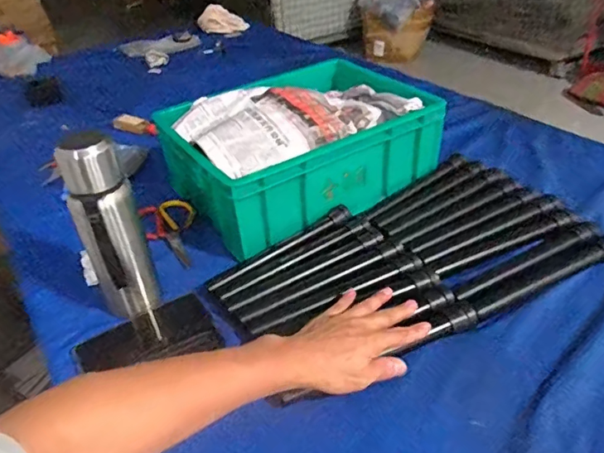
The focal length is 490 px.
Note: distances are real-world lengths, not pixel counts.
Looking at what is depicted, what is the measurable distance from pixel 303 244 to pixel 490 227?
0.901 feet

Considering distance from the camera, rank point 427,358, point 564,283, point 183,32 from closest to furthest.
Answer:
point 427,358 < point 564,283 < point 183,32

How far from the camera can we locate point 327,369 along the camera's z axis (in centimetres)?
49.3

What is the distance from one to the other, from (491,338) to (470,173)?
336 mm

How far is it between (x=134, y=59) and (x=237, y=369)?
1288 millimetres

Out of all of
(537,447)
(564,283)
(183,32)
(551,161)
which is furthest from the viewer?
(183,32)

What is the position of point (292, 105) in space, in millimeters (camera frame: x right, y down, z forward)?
(-15, -193, 787)

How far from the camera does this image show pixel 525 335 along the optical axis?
58.3 centimetres

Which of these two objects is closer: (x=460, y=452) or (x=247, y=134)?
(x=460, y=452)

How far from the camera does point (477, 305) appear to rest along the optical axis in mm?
608

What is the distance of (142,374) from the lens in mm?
399

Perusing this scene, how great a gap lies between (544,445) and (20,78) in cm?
155.0

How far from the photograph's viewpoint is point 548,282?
634 millimetres

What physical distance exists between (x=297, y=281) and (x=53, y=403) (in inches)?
14.20

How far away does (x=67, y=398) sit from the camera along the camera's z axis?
1.168ft

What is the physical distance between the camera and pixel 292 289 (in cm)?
65.4

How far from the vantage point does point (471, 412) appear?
513 mm

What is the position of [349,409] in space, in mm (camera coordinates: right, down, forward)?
(49, 191, 517)

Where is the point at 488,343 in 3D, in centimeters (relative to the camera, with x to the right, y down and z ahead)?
(21.5, 13.5, 57.5)

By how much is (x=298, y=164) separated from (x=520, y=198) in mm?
356

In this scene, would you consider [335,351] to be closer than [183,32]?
Yes

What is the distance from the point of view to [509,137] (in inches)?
38.48

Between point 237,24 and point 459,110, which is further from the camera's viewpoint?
point 237,24
